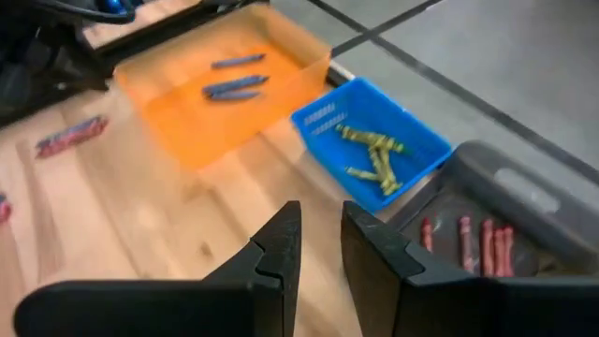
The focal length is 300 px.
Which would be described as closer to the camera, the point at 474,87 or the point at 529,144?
the point at 529,144

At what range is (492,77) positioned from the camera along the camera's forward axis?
1644 mm

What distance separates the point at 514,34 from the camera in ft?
6.048

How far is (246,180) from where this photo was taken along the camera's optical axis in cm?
38.2

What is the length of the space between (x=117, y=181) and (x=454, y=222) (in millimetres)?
412

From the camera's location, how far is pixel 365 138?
1.271 ft

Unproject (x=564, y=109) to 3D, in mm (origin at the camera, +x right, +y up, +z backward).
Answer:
(1317, 278, -1487)

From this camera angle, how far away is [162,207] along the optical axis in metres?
0.368

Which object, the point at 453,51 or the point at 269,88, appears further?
the point at 453,51

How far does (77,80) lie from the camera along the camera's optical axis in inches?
12.37

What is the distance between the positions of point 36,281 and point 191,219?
0.172 meters

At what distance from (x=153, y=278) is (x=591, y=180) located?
1.684 m

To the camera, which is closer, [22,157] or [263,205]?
[263,205]

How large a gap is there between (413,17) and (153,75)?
202.0 centimetres

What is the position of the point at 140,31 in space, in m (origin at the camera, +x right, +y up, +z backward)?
(-0.285, 0.245, -0.549)

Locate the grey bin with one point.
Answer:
(524,200)

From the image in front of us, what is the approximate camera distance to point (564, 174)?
129.0cm

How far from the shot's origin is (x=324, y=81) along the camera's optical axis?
0.469 meters
